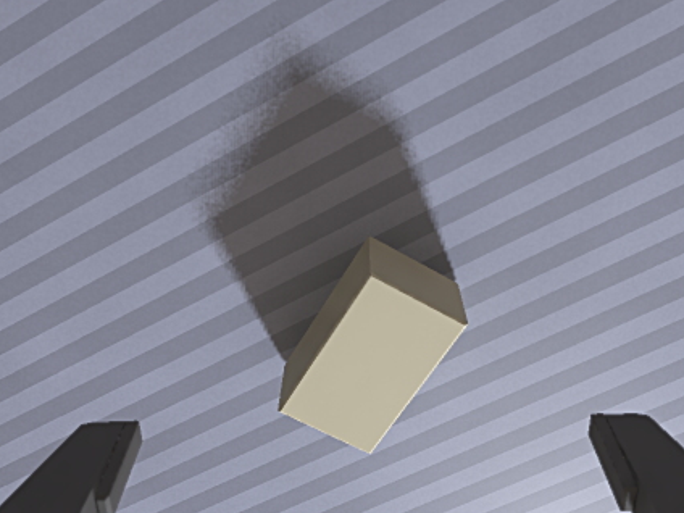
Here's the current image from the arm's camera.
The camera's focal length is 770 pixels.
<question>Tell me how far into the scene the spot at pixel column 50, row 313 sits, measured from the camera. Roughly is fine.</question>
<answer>Roughly 7 in.</answer>
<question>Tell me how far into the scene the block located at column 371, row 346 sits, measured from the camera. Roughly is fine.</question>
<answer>Roughly 6 in.</answer>
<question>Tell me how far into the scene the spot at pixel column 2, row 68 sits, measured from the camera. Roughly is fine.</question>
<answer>Roughly 6 in.</answer>
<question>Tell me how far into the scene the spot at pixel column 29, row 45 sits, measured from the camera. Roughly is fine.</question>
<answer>Roughly 6 in.</answer>
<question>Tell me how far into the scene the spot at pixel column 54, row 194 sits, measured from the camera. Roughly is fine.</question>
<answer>Roughly 6 in.</answer>
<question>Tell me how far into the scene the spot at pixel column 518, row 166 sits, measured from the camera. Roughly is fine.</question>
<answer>Roughly 6 in.</answer>
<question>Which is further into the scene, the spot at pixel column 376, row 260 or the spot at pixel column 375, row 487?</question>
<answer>The spot at pixel column 375, row 487.</answer>
